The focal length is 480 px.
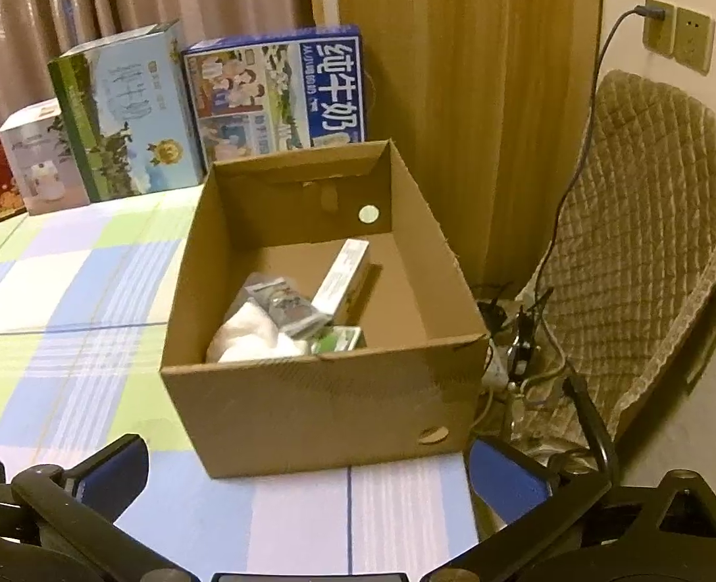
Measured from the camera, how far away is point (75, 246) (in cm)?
66.4

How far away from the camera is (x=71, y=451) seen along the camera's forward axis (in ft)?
1.262

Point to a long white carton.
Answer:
[343, 278]

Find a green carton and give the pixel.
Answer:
[339,340]

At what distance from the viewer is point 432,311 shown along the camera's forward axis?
0.468 meters

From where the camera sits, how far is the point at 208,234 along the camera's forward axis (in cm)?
48.7

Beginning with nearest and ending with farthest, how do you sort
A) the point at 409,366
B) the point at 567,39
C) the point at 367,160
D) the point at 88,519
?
the point at 88,519
the point at 409,366
the point at 367,160
the point at 567,39

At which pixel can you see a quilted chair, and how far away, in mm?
(652, 261), 653 mm

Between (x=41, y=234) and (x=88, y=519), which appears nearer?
(x=88, y=519)

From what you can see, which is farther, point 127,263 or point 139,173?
point 139,173

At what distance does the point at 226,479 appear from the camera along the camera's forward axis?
14.50 inches

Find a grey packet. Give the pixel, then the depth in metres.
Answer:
(285, 304), 0.448 metres

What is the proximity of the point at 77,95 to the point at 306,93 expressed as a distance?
363 millimetres

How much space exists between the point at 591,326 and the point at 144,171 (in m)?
0.814

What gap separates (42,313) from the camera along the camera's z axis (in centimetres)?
54.4

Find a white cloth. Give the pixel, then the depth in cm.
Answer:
[245,337], 40.8 cm

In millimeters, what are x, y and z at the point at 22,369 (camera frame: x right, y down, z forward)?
(-383, 85, 468)

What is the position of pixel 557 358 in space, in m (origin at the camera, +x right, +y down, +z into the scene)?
(0.383, 0.123, 0.884)

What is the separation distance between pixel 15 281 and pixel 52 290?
90mm

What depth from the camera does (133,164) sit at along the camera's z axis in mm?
731

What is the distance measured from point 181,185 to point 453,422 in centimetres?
61.4

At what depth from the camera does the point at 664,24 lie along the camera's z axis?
0.590 meters

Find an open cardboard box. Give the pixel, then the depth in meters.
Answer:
(323, 413), 0.328 meters
